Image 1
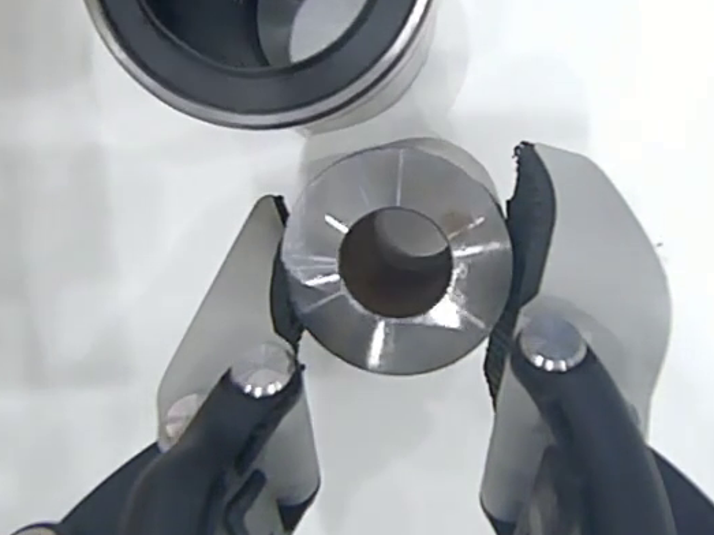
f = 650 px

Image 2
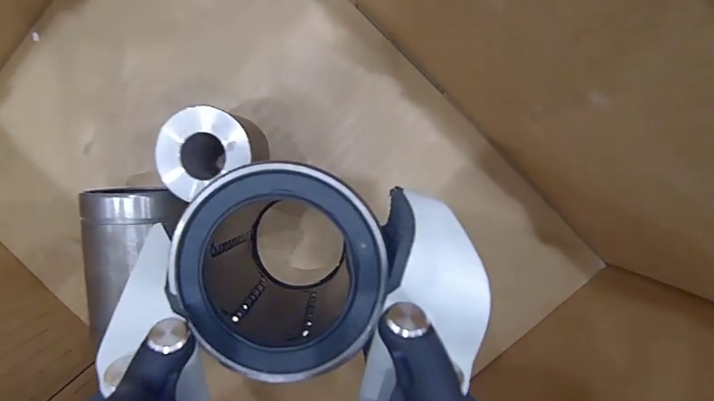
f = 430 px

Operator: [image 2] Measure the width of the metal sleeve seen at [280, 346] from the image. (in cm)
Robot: 4.7 centimetres
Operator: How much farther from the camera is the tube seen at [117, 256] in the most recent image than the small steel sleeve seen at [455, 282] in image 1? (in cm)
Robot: 7.1 centimetres
